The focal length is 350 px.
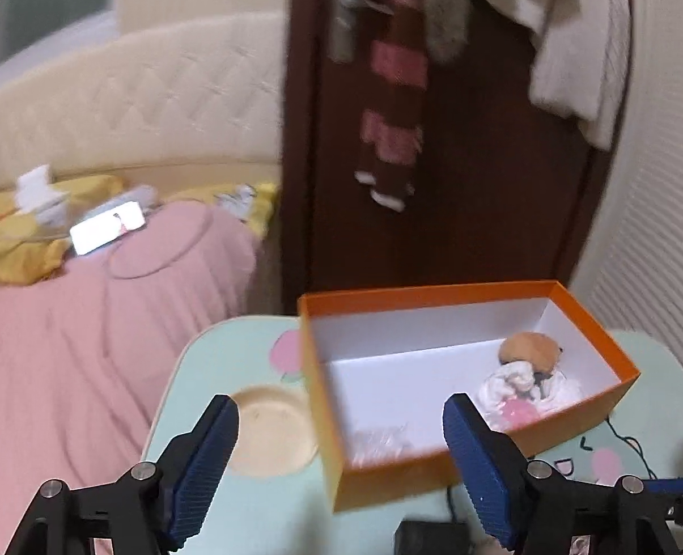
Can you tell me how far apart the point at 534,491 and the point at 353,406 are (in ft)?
0.604

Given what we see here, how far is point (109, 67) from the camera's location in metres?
0.568

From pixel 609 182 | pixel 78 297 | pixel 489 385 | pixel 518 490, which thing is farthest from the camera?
pixel 609 182

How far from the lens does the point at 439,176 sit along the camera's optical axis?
2.373 feet

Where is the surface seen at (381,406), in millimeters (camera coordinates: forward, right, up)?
(235, 29, -91)

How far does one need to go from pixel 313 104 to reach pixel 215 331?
54.3cm

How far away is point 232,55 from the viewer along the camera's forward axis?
0.587m

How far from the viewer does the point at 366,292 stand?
0.785 feet

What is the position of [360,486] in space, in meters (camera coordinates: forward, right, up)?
(0.146, 0.009, -0.100)

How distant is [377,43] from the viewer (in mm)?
562

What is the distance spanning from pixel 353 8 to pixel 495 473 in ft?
2.397

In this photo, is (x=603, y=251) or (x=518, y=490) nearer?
(x=518, y=490)

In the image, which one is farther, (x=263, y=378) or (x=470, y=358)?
(x=470, y=358)

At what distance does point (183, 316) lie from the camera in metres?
0.427

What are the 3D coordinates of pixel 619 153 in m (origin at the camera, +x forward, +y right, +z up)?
(0.612, 0.676, 0.323)

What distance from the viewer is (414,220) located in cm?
78.5

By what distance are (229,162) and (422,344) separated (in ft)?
2.038

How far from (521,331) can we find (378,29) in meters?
0.608

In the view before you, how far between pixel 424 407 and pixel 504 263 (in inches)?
28.03

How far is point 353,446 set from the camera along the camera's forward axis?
20.5cm

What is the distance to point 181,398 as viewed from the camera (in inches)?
8.87

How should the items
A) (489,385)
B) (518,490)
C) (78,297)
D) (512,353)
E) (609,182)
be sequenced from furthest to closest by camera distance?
(609,182) → (78,297) → (512,353) → (489,385) → (518,490)

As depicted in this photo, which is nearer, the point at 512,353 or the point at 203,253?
the point at 512,353
